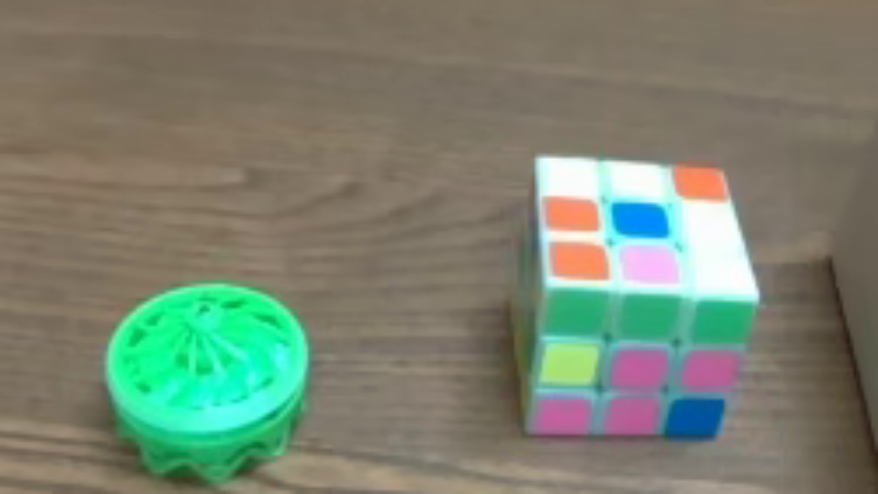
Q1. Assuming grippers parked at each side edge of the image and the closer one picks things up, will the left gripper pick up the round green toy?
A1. Yes.

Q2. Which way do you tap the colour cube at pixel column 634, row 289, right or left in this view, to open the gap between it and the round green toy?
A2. Right.

